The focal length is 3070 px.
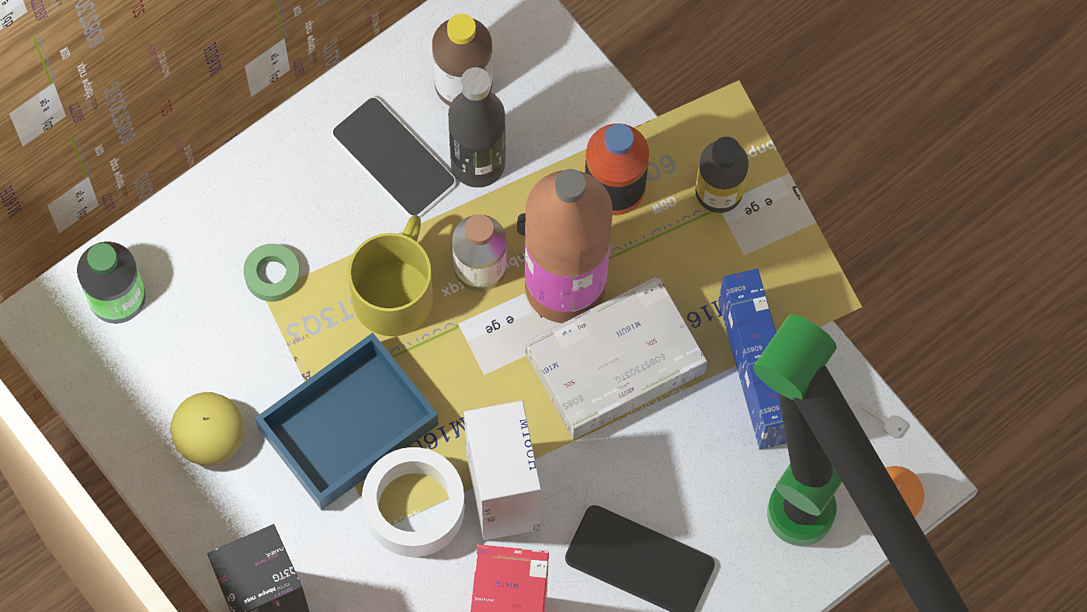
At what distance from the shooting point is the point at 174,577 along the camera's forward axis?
4.13 m

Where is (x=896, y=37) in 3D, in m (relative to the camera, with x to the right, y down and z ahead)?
(0.505, -0.384, 4.392)

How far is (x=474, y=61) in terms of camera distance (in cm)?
327.2

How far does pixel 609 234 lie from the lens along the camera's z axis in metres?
3.12

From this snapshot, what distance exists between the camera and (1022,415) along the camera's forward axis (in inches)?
165.97

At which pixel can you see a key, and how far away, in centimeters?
(888,423), 326.6 centimeters

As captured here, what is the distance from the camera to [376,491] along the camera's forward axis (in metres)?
3.19

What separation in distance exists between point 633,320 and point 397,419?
10.70 inches

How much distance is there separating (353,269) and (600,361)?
279 mm

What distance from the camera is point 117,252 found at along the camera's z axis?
3.21m

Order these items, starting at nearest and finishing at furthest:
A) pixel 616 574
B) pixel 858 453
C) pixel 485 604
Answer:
pixel 858 453, pixel 485 604, pixel 616 574

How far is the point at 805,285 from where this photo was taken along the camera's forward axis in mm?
3317

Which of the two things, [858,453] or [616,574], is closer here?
[858,453]

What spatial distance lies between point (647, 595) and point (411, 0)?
97.5 centimetres

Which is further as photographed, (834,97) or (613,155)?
(834,97)

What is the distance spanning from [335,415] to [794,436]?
561 millimetres

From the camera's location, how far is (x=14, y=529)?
4.15m

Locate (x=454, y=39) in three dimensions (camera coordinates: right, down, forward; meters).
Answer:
(-0.094, -0.282, 3.241)

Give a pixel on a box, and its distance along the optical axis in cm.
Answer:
[748, 346], 320.6 cm
